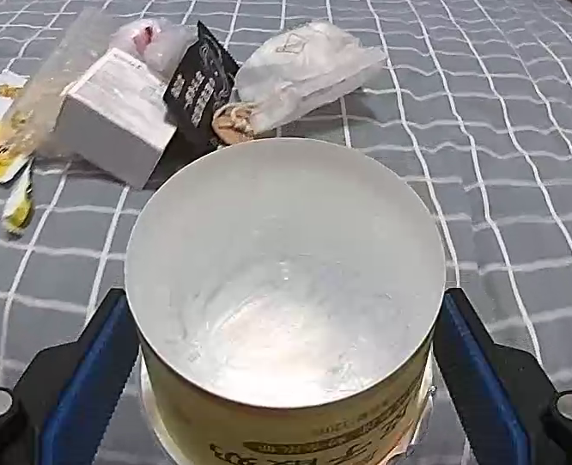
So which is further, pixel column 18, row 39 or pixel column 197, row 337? pixel column 18, row 39
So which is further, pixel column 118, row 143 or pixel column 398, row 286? pixel column 118, row 143
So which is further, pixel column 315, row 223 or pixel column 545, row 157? pixel column 545, row 157
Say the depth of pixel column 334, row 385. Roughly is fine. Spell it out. eighty-seven millimetres
